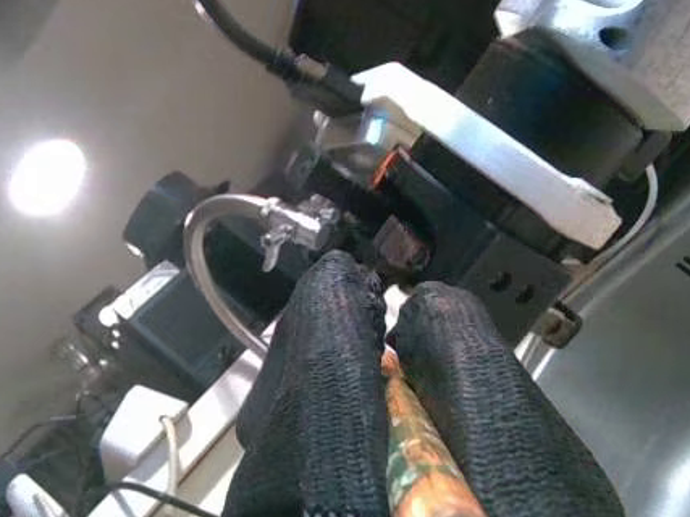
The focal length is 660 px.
Guess how far the wooden utensil at 424,504 is from the lens.

56 mm

The surface at 572,112 — depth?

160 mm

Depth check: which is nearer the camera, the surface at 88,487 or the surface at 416,346?

The surface at 416,346

Is it the surface at 543,283 or the surface at 78,506 that's farther from the camera?

The surface at 78,506

How far does the camera sit from the surface at 299,375?

69 mm

Find the distance between the surface at 471,459 and the camera.

61 mm

Say how far the surface at 416,346 is from the wooden utensil at 424,504.

26 mm

how far between the surface at 88,487 and the surface at 471,459

590 mm

